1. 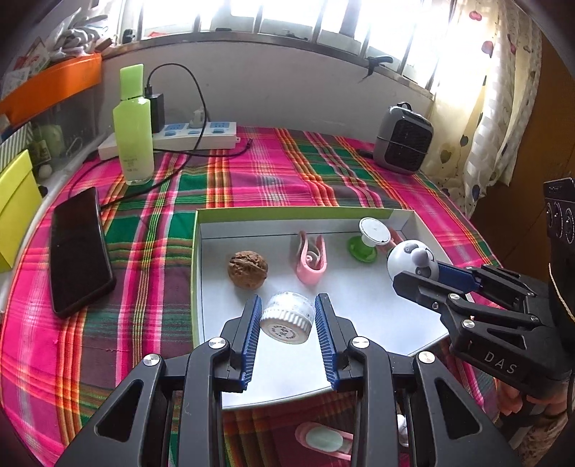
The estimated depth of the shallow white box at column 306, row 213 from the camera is 8 inches.
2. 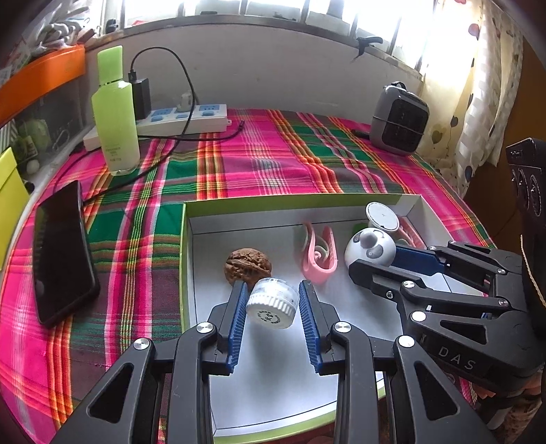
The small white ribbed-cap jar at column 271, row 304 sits 4 inches from the camera.
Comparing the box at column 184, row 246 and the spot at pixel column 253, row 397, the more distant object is the box at column 184, row 246.
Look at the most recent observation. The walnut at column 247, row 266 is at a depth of 5 inches.
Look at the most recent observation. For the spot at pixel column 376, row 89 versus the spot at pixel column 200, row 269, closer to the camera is the spot at pixel column 200, row 269.
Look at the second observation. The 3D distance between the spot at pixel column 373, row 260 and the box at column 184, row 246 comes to 5 inches.
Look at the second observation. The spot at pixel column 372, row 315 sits 5 inches from the camera.
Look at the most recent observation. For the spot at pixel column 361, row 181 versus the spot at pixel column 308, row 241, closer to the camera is the spot at pixel column 308, row 241.
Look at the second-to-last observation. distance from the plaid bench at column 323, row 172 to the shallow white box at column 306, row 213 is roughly 6 inches
